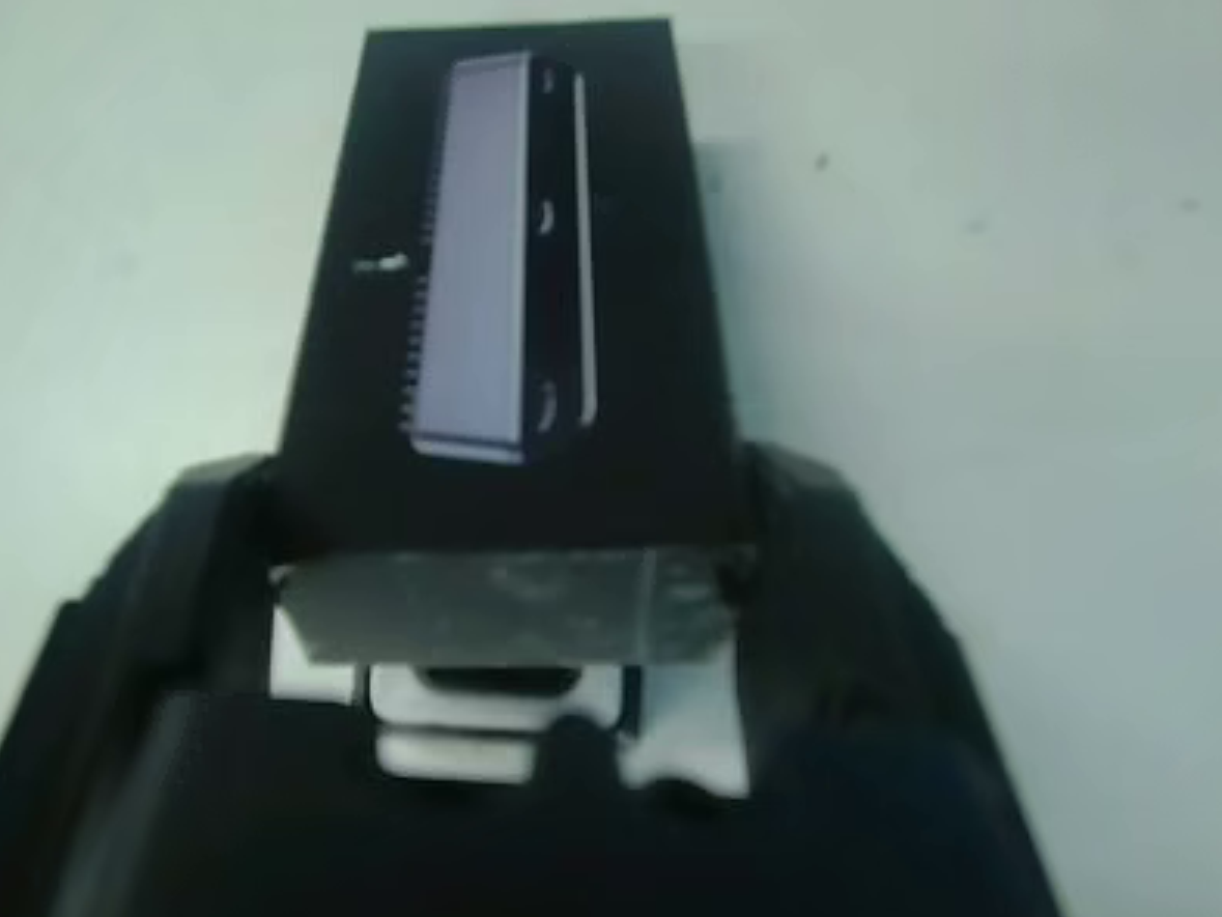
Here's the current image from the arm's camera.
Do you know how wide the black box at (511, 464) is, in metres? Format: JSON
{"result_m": 0.053}
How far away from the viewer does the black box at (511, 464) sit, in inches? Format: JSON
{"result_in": 4.1}
